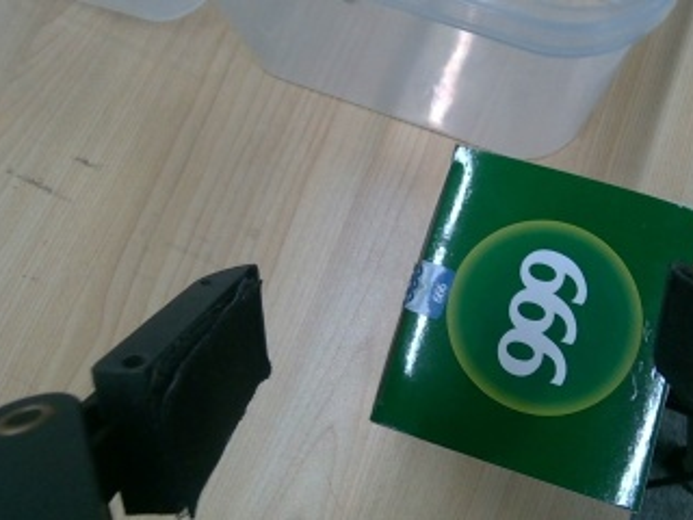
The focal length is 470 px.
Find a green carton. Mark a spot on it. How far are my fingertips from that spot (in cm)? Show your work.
Where the fingertips would meet: pixel (451, 291), depth ≈ 11.4 cm
Green carton: pixel (520, 384), depth ≈ 13.1 cm
Forward = object depth − fingertip depth = 13.1 − 11.4 = 1.7 cm
Right of the fingertips ≈ 2.1 cm
Down from the fingertips ≈ 2.7 cm
Total distance = √(forward² + right² + down²) = √(1.7² + 2.1² + 2.7²) = 3.8 cm
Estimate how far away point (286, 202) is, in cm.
23.0
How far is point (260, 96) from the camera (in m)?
0.241
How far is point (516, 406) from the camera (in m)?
0.130
